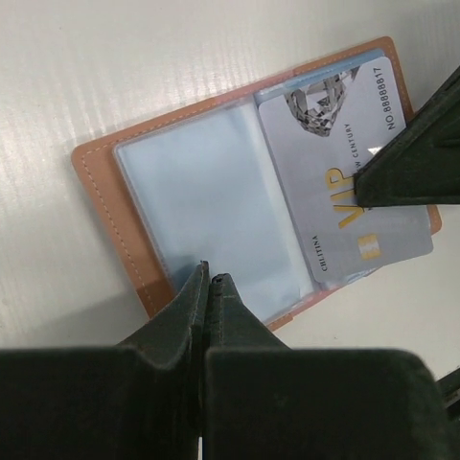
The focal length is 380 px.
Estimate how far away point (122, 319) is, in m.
0.146
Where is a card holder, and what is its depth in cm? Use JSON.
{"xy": [185, 187], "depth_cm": 14.7}
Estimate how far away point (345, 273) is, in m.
0.171
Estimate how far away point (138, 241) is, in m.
0.144
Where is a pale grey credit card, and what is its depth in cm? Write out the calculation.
Location: (330, 124)
Edge pixels: (320, 75), (380, 265)
Size in pixels = sqrt((380 - 320)^2 + (265 - 75)^2) = 199 px
Real size: about 8.7 cm
Depth = focal length * real size / size in pixels = 380 * 8.7 / 199 = 16.6 cm
